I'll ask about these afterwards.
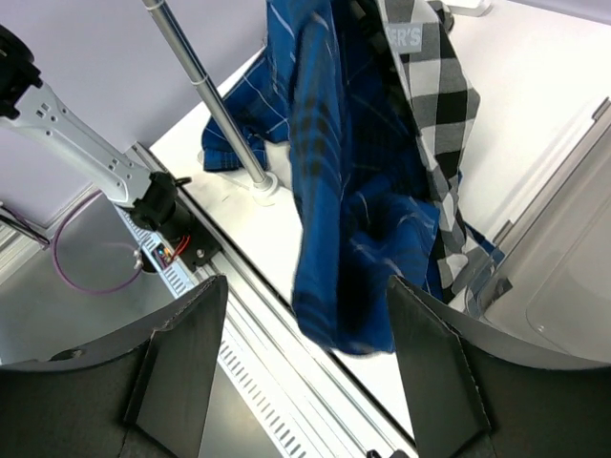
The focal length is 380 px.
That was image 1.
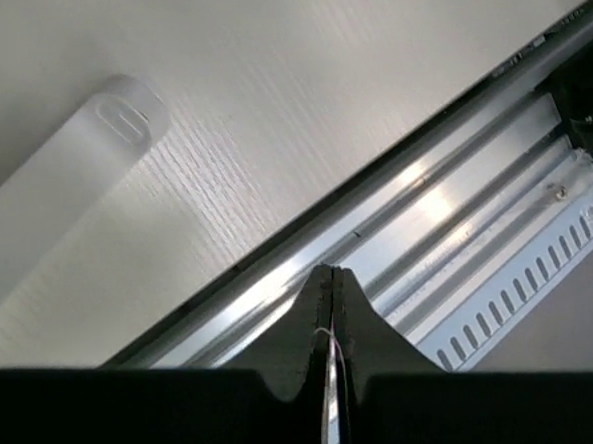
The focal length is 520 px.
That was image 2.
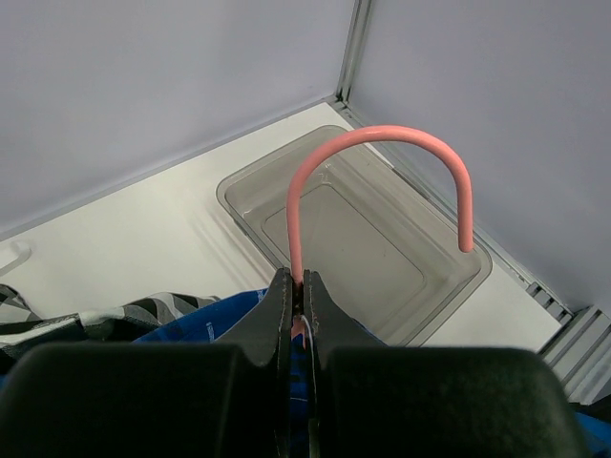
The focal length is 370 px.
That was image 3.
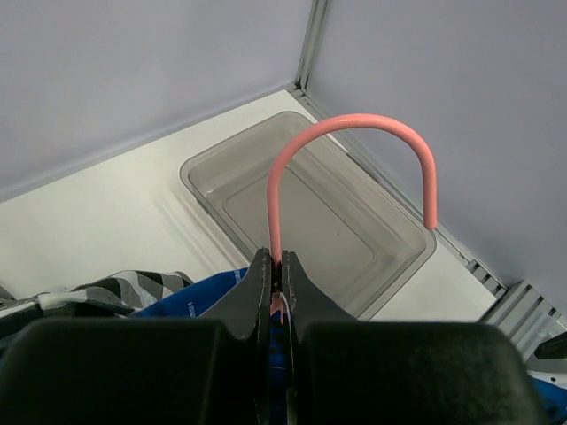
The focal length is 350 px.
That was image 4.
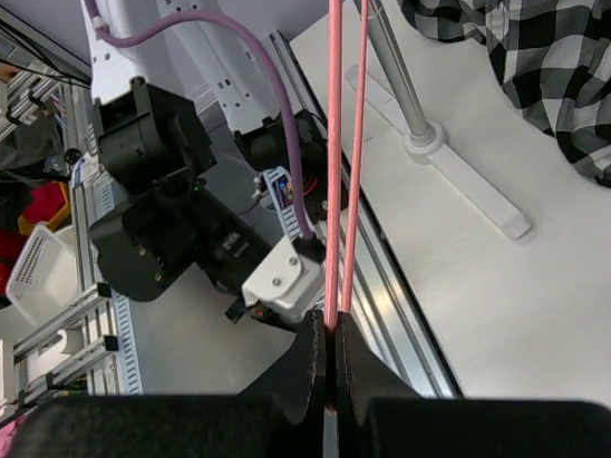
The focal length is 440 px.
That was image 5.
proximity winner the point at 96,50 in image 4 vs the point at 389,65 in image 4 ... The point at 96,50 in image 4.
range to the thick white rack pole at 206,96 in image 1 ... 484 mm.
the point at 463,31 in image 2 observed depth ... 281 mm.
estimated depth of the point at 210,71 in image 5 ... 483 mm.
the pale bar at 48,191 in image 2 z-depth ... 213 mm.
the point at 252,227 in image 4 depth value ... 695 mm.
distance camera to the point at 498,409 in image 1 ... 62 mm.
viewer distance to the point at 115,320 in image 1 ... 665 mm.
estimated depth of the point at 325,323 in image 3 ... 91 mm.
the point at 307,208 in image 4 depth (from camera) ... 739 mm.
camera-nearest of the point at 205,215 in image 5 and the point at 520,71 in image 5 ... The point at 205,215 in image 5.
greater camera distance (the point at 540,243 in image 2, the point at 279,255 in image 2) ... The point at 540,243 in image 2.
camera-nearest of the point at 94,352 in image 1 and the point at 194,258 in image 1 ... The point at 94,352 in image 1.
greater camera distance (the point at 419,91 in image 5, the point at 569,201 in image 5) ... The point at 419,91 in image 5.
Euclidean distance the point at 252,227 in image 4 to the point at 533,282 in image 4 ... 589 mm.
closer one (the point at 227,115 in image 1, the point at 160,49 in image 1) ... The point at 227,115 in image 1.
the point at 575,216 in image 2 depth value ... 325 mm.
